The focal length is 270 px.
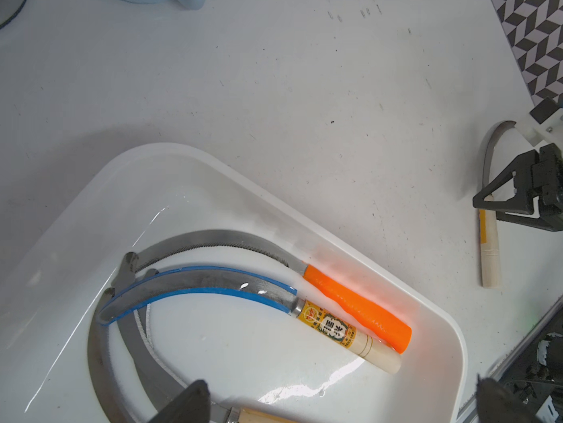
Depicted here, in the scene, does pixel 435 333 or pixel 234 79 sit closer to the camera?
pixel 435 333

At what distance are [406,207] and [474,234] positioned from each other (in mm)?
125

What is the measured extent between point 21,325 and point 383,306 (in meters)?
0.30

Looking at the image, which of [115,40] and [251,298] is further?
[115,40]

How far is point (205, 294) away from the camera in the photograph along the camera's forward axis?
271mm

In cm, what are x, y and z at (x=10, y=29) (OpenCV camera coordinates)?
(-21.8, -13.8, 28.0)

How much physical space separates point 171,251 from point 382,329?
0.23 metres

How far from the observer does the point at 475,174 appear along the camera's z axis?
37.8cm

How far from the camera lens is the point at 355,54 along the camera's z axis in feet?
1.18

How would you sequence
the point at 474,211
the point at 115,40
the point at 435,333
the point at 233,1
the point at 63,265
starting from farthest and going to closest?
the point at 474,211, the point at 233,1, the point at 115,40, the point at 435,333, the point at 63,265

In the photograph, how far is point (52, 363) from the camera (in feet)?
0.78

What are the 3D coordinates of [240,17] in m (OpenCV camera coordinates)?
(-0.041, -0.200, 0.329)

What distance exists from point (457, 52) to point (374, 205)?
0.959 feet

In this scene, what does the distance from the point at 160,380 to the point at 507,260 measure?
0.47 meters

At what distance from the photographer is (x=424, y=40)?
0.39 m

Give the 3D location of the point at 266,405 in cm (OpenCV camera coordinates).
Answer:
(-1.4, 18.0, 26.1)

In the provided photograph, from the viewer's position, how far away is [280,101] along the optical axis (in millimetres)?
325

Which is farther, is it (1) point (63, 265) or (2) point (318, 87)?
(2) point (318, 87)

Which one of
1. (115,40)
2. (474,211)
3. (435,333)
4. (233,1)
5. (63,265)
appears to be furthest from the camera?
(474,211)

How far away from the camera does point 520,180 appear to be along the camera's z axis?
0.27 metres

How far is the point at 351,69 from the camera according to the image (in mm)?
355

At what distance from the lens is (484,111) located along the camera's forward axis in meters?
0.40

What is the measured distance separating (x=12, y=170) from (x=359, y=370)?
35.9 centimetres
